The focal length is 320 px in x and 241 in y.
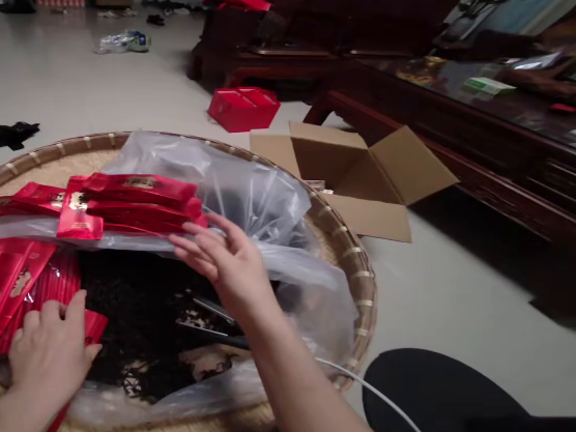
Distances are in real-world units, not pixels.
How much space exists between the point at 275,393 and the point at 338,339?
173 millimetres

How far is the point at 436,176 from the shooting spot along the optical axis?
104.8 cm

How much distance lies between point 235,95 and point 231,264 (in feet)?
5.370

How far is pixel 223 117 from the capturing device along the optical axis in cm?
172.4

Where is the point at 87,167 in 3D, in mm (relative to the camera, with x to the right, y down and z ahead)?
(-412, -132, 590)

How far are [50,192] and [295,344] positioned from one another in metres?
0.380

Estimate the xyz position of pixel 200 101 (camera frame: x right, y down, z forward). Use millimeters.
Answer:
(-513, -966, 1937)

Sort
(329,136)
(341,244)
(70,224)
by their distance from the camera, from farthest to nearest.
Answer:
(329,136), (341,244), (70,224)

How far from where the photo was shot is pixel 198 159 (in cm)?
44.1

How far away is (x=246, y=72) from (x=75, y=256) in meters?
1.759

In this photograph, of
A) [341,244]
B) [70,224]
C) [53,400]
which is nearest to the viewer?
[53,400]

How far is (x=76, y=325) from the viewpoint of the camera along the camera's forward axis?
0.312 meters

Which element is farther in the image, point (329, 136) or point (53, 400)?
point (329, 136)

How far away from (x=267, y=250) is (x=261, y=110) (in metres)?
1.533

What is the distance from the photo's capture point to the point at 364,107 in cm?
147.6

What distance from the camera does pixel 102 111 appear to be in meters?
1.634

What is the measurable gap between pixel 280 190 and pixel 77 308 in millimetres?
380

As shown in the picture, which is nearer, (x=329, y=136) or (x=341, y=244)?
(x=341, y=244)

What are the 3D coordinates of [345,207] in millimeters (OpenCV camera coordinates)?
(139, -35, 967)

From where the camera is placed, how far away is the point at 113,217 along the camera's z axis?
37.5cm

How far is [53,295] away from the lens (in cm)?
36.0

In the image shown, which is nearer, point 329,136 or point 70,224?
point 70,224

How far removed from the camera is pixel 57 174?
548 mm
